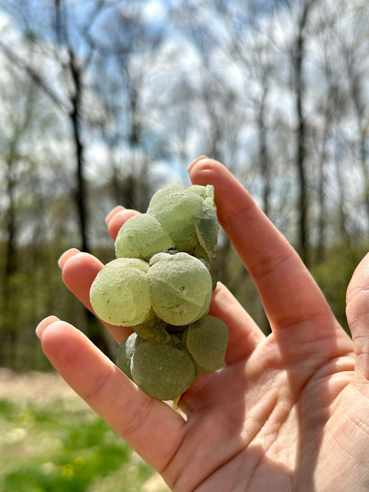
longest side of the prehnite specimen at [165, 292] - 8 cm
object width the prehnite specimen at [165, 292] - 4 cm
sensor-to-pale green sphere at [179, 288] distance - 16 cm
